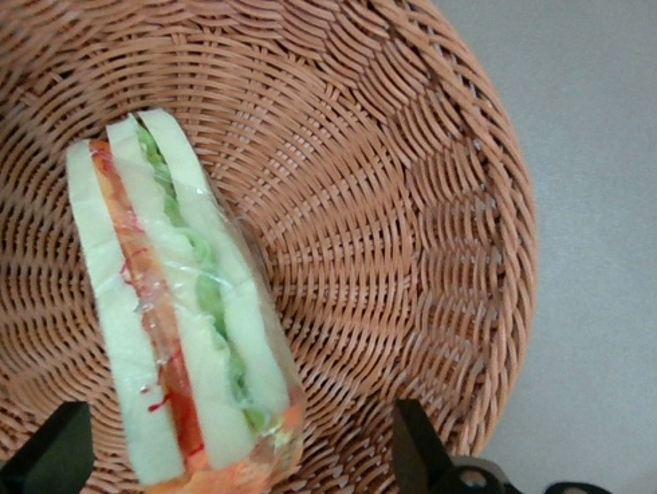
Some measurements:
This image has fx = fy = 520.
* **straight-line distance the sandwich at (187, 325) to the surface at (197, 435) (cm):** 3.4
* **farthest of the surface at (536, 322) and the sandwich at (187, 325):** surface at (536, 322)
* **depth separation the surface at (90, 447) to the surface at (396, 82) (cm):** 6.2
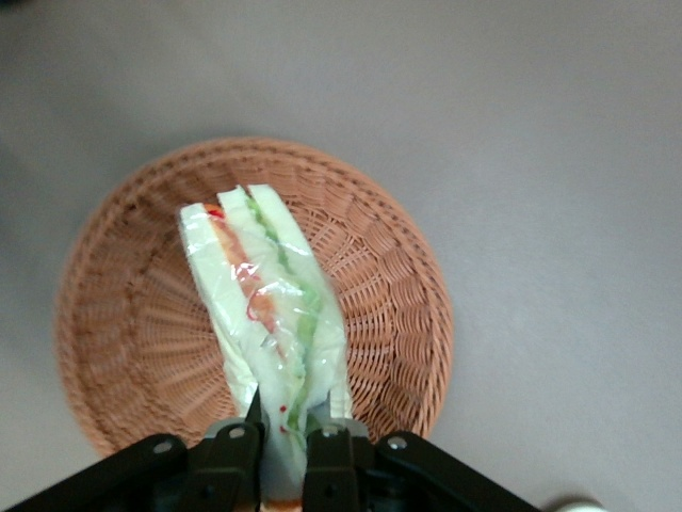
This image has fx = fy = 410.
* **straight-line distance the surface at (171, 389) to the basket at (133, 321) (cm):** 6.6
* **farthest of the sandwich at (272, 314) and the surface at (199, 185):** surface at (199, 185)
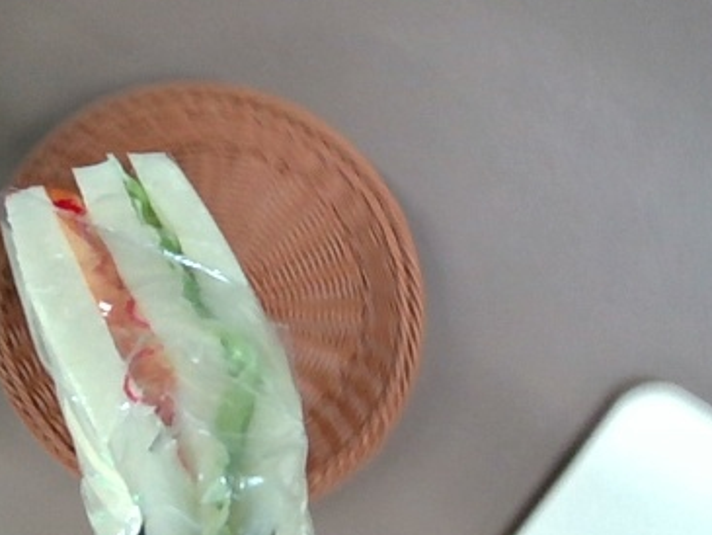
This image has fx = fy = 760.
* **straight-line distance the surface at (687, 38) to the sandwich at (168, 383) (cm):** 47.2
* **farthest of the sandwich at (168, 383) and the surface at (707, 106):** surface at (707, 106)
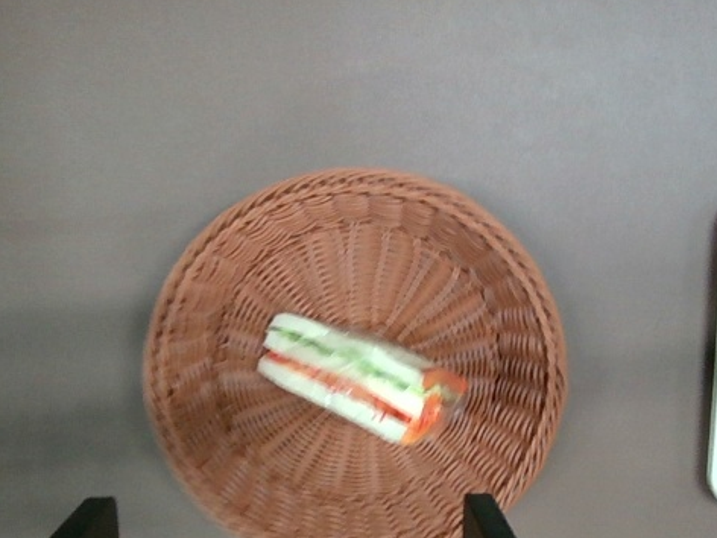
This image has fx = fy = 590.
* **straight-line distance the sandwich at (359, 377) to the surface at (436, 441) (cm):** 12.8
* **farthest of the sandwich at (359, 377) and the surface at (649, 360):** surface at (649, 360)
